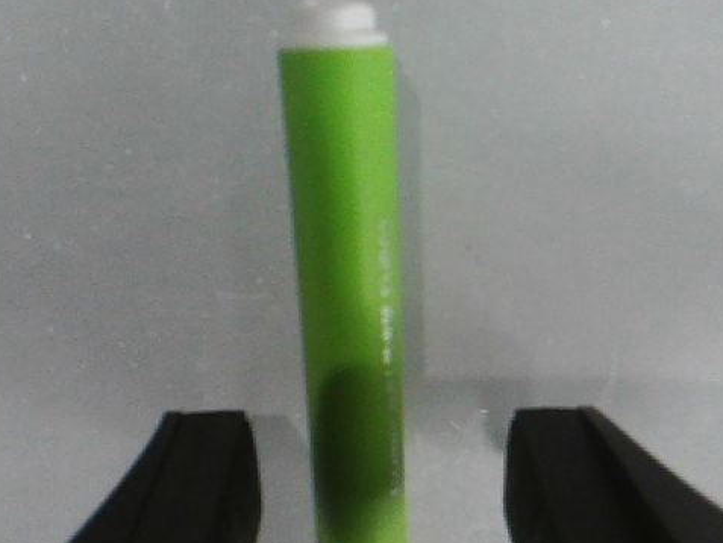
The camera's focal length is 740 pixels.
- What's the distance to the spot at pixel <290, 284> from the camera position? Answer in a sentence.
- The spot at pixel <290, 284> appears at a camera distance of 122mm.
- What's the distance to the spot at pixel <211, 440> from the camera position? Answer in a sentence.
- The spot at pixel <211, 440> appears at a camera distance of 100mm.
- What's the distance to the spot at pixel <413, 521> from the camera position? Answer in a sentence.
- The spot at pixel <413, 521> appears at a camera distance of 134mm.
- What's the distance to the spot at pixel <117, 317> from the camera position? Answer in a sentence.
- The spot at pixel <117, 317> appears at a camera distance of 125mm.
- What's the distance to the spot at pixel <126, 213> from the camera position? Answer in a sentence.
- The spot at pixel <126, 213> appears at a camera distance of 120mm.
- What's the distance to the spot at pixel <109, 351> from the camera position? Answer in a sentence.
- The spot at pixel <109, 351> appears at a camera distance of 127mm.
